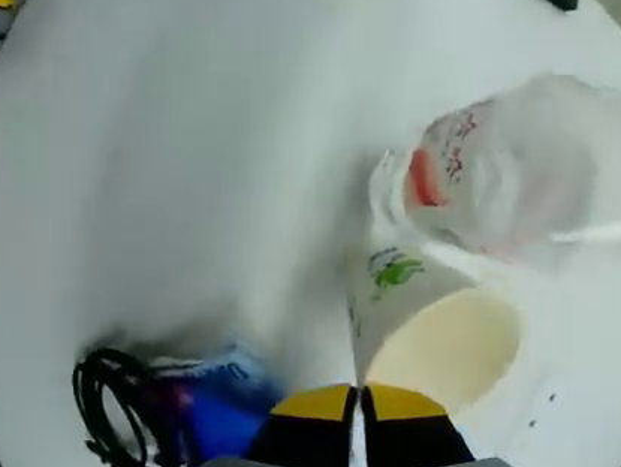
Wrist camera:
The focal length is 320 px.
Question: Where along the depth axis is the spot at column 294, row 102, counting from the camera?
Answer: 172 mm

Question: Between the spot at column 593, row 301 and the spot at column 433, row 68, which is further from where the shot was taken?
Answer: The spot at column 593, row 301

Question: What's the depth to the spot at column 255, row 127?
Answer: 171 mm

Question: Would the spot at column 132, row 457 be more than 70 mm from the camera in this shot?
Answer: Yep

Question: Depth of the spot at column 344, row 180 from the viewer?
Answer: 179 mm

Question: How far from the camera would you say the spot at column 460, row 99 is?
Answer: 182 mm

